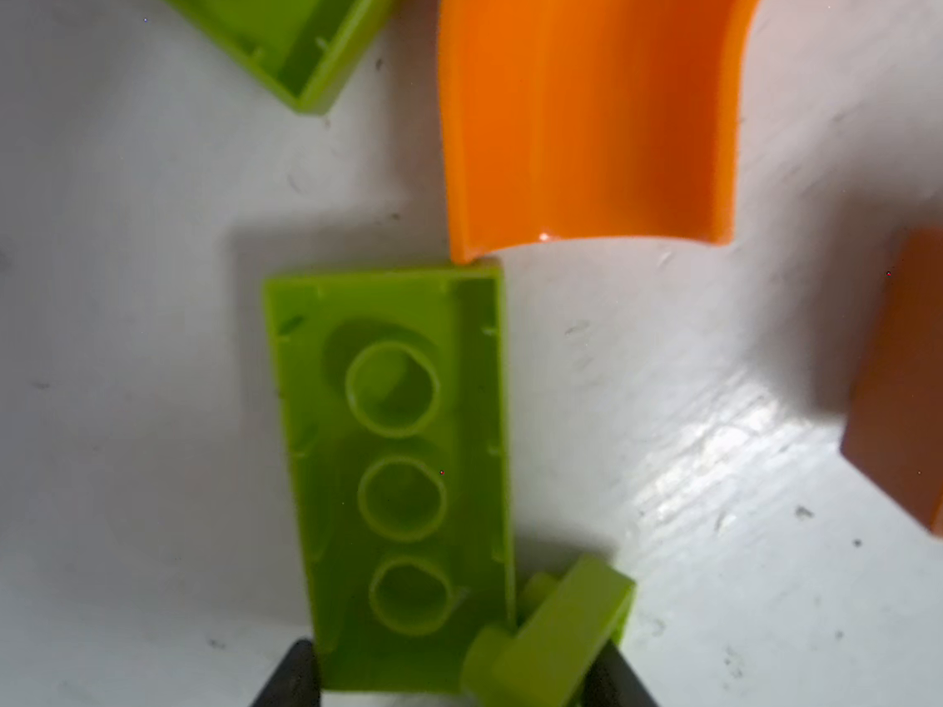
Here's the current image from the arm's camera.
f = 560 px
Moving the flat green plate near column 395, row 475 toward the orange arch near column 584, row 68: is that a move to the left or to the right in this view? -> right
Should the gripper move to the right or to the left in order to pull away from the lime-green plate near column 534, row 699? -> left
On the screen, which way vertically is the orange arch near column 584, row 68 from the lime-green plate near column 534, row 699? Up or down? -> up
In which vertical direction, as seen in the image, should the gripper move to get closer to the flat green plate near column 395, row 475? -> up
